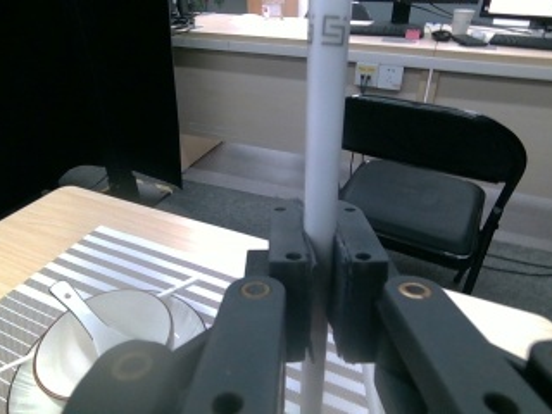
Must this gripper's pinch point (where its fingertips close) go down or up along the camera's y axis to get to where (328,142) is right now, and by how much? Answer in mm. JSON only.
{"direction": "up", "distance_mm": 20}

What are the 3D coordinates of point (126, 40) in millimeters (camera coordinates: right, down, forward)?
(-541, -605, 1355)

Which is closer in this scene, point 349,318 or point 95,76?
point 349,318

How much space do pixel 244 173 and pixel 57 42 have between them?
103.3cm

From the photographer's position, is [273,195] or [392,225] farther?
[273,195]

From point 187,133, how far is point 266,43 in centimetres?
67.3

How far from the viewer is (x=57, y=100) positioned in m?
1.56

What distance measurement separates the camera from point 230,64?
1620 mm

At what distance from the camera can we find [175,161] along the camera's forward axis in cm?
159.3

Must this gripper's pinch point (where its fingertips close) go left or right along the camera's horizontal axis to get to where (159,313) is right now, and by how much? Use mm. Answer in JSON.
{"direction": "left", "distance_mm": 123}

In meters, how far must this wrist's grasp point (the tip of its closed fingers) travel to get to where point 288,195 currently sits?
1.78

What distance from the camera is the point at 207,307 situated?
45.5cm

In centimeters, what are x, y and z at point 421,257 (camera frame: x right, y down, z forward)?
(36.7, 12.8, 93.9)

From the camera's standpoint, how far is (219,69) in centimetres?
165.5

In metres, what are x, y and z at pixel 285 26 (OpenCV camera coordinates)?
(0.042, -0.791, 1.637)

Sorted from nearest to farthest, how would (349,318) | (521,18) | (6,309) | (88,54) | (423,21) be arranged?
(349,318)
(6,309)
(521,18)
(88,54)
(423,21)

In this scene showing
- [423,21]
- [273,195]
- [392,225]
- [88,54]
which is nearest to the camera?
[392,225]

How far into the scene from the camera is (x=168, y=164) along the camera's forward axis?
1617mm

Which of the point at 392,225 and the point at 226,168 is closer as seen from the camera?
the point at 392,225

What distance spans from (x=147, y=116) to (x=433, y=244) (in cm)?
117.7

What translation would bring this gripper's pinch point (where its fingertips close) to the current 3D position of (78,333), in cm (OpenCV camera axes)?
(-20.1, 11.7, 25.0)

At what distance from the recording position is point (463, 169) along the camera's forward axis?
31.68 inches

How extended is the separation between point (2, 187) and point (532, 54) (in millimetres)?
1980

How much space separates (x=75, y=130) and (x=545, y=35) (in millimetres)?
1926

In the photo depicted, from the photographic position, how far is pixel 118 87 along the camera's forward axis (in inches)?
58.69

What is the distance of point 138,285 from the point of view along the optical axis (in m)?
0.49

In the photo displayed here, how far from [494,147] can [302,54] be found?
3.052ft
